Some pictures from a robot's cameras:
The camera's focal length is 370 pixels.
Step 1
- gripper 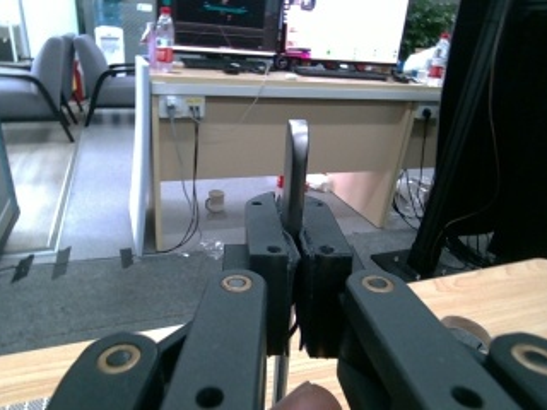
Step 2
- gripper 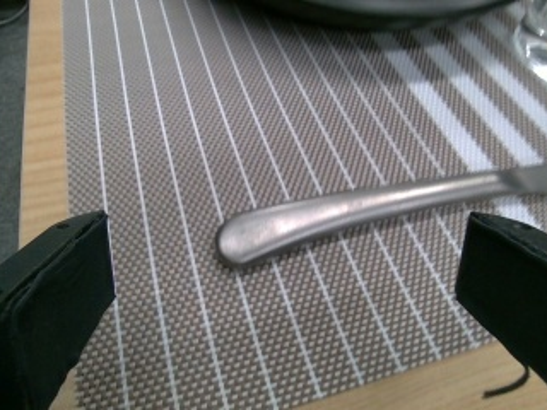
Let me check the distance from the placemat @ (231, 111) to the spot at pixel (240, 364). 10 cm
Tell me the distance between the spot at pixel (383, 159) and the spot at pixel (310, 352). 8 cm
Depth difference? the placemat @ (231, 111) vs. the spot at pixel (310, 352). 5 cm
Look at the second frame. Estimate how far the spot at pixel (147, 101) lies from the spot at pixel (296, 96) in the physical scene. 6 cm
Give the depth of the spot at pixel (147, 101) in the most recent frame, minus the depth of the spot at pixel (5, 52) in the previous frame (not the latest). -357 cm
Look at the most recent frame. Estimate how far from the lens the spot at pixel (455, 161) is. 15 cm
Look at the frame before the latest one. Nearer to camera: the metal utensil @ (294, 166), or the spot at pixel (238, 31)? the metal utensil @ (294, 166)
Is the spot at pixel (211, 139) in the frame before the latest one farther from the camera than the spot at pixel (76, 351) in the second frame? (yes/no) yes
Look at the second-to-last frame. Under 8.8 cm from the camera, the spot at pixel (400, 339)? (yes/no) yes
